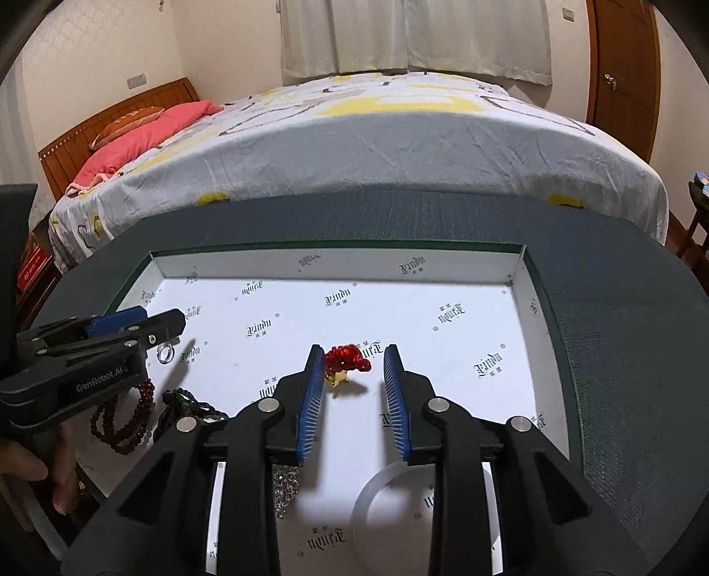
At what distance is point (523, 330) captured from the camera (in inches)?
5.77

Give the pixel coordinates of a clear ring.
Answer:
(390, 496)

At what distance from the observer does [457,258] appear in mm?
169

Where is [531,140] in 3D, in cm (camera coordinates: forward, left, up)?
(26.5, -23.2, 19.0)

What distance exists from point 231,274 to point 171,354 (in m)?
0.085

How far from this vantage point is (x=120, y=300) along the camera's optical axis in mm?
182

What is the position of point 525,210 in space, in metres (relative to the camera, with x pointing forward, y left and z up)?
(0.272, -0.205, 0.090)

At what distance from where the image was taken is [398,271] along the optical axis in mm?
185

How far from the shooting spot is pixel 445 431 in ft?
0.216

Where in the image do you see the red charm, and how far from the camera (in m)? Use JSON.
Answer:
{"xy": [346, 361], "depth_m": 0.125}

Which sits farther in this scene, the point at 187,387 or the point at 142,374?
the point at 187,387

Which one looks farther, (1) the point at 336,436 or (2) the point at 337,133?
(2) the point at 337,133

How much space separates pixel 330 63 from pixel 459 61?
0.761 m

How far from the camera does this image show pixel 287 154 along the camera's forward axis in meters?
0.359

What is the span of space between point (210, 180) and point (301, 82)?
145.3 cm

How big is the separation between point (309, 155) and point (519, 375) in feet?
1.182

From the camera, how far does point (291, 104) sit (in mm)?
601

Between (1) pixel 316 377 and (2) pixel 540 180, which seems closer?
(1) pixel 316 377

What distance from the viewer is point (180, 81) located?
1.298 m
